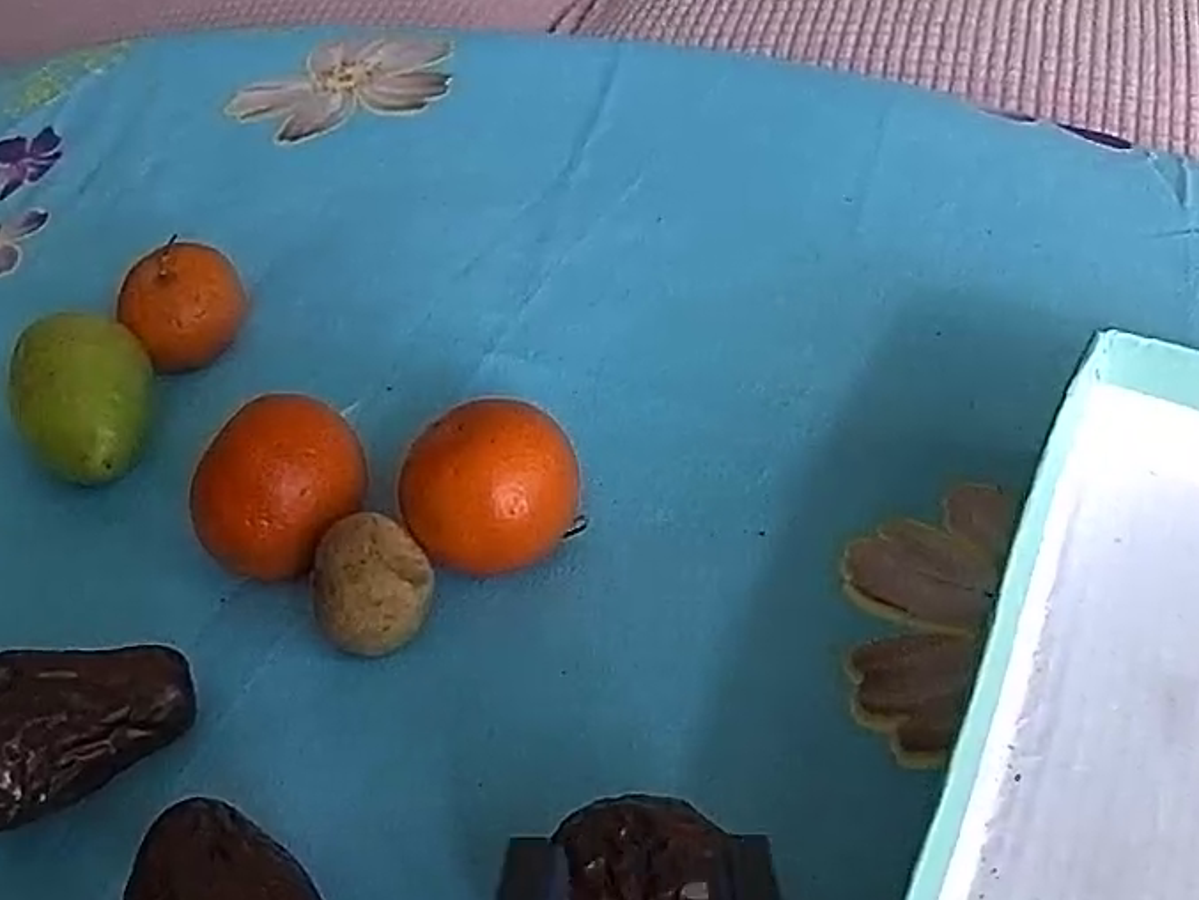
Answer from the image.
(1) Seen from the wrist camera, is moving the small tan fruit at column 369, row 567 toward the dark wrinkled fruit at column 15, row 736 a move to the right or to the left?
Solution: Left.
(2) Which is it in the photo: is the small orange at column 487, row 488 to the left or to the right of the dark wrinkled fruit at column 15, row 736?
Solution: Right.
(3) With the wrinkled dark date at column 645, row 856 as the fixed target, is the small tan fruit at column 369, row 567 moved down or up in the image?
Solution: Down.
